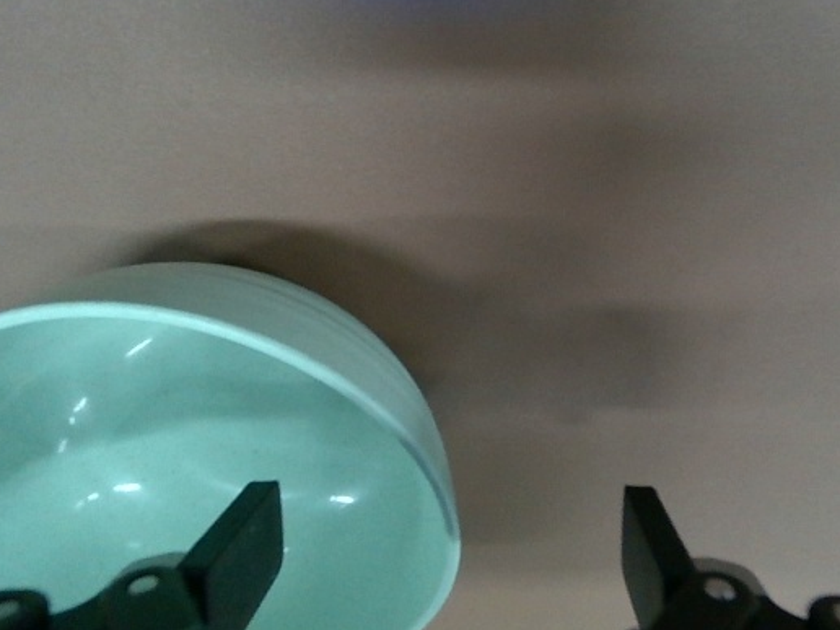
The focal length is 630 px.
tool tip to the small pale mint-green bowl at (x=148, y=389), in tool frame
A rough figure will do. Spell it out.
Left ninety-two millimetres, up twenty-three millimetres, forward twenty-five millimetres.
